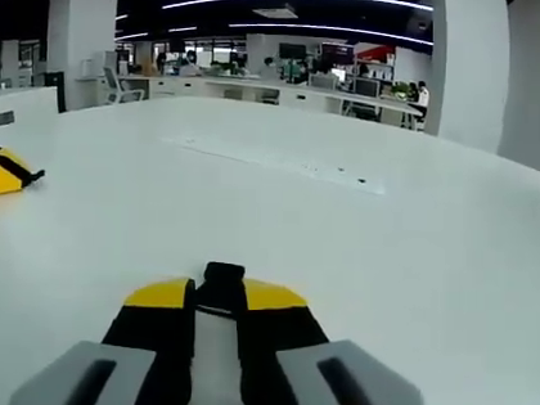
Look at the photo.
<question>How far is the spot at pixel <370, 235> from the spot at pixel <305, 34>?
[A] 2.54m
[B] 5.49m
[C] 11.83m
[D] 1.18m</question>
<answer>B</answer>
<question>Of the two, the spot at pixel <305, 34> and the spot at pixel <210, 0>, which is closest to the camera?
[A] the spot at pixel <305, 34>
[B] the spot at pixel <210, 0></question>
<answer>B</answer>
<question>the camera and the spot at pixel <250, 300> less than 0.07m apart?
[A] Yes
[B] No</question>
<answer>B</answer>
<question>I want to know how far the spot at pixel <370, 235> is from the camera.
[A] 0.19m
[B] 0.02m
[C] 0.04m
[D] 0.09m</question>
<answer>A</answer>
